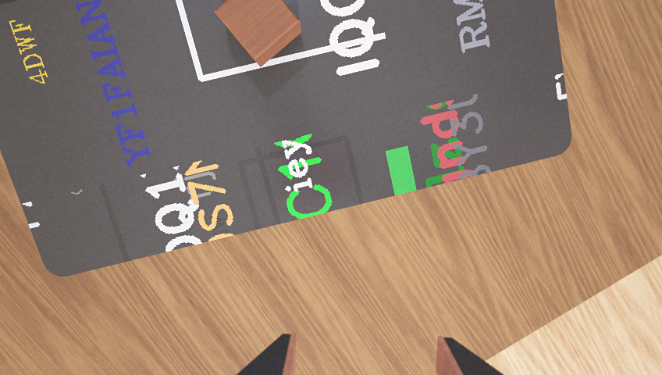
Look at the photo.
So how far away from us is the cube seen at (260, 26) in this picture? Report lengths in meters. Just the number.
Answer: 0.203
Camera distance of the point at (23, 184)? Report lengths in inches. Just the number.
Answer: 9.3
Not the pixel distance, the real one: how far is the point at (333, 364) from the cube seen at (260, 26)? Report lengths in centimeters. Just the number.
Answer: 21.2
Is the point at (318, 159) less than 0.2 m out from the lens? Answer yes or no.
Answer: No.
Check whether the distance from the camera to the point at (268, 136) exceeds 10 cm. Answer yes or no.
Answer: Yes.
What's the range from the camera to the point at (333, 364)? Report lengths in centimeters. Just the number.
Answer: 27.0
